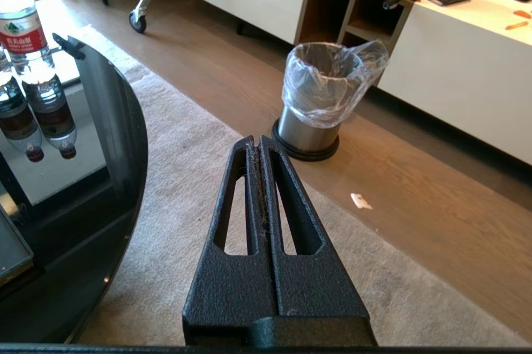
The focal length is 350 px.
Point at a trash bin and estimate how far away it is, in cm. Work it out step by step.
Location: (329, 67)
Edge pixels: (285, 69), (353, 109)
Apparent span = sqrt((353 - 285)^2 + (109 - 69)^2) = 79 px
Actual span ≈ 22.1 cm
Distance = focal length * actual span / apparent span = 350 * 22.1 / 79 = 97.9 cm
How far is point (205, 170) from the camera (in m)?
1.081
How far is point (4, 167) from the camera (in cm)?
47.0
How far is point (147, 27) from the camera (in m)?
1.691
